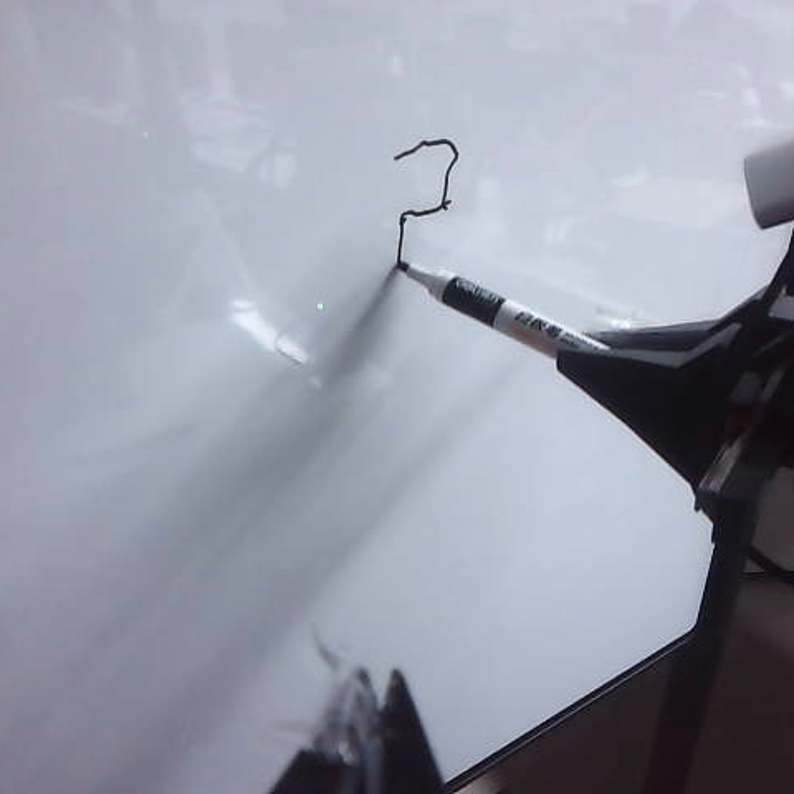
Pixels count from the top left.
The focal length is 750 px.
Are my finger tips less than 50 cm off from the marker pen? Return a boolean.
true
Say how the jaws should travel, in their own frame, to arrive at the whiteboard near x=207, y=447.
left by 9.7 cm; down by 9.8 cm; forward by 21.1 cm
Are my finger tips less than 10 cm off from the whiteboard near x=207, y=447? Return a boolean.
false
